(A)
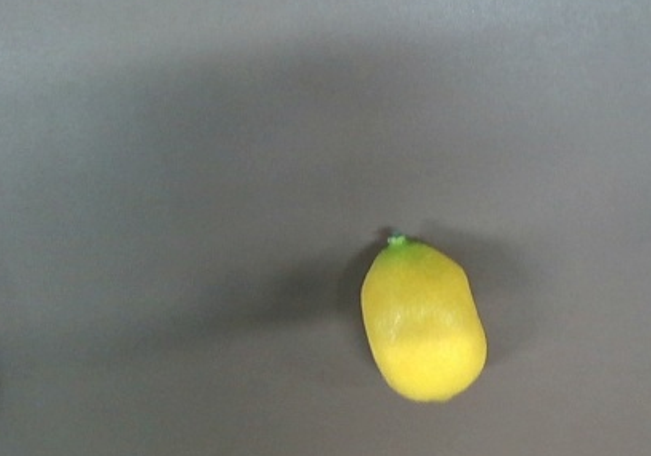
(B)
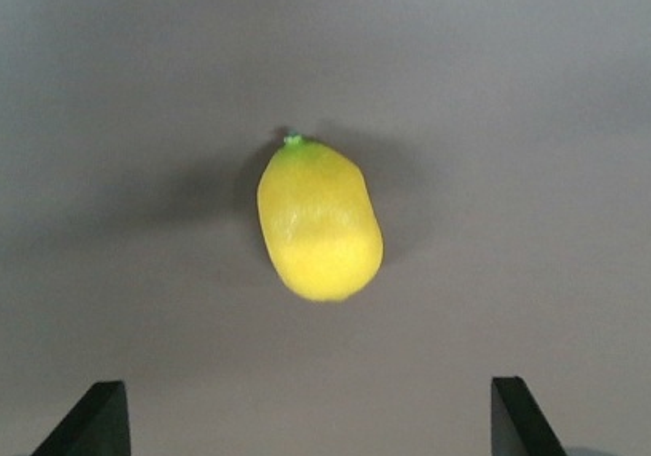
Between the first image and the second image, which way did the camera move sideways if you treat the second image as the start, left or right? left
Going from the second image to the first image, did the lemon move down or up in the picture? down
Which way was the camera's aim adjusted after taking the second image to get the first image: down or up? up
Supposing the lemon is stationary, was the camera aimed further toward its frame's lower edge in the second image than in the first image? yes
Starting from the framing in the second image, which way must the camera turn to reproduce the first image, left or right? left
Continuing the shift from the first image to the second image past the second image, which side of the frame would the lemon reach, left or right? left
